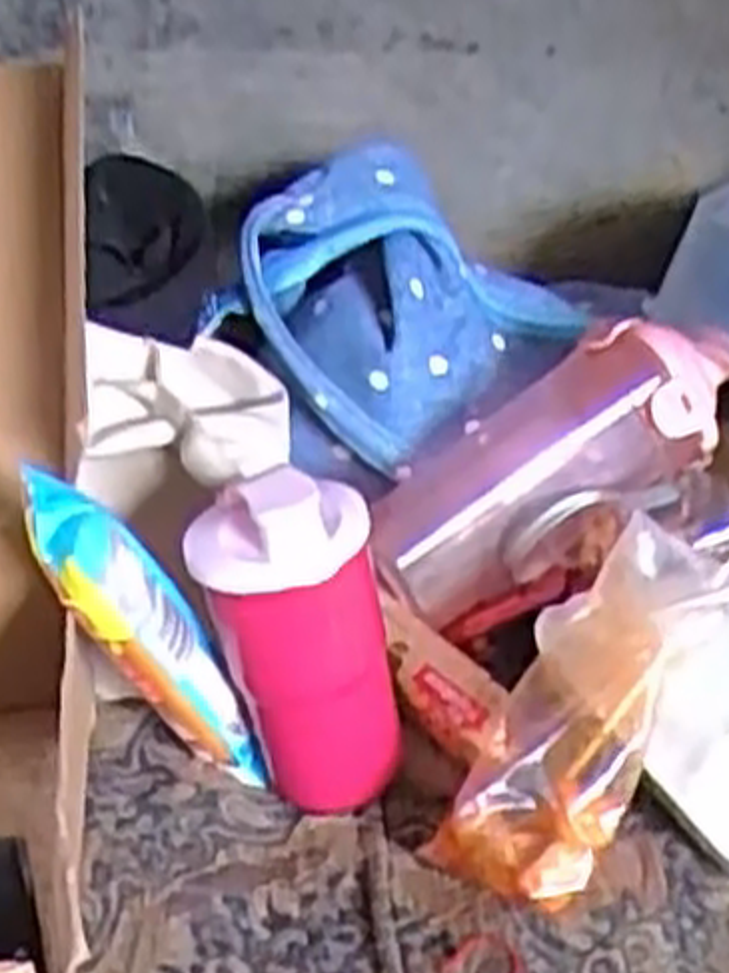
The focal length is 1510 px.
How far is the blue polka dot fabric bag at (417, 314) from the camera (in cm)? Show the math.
Endpoints: (294, 463), (539, 284)
True span ≈ 16.8 cm
Span in pixels = √((539 - 294)² + (463 - 284)²) = 303 px
Distance = focal length × true span / span in pixels = 1510 × 16.8 / 303 = 83.7 cm
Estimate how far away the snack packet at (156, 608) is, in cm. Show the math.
Endpoints: (19, 477), (266, 774)
True span ≈ 16.1 cm
Span in pixels = √((266 - 19)² + (774 - 477)²) = 386 px
Distance = focal length × true span / span in pixels = 1510 × 16.1 / 386 = 63.0 cm
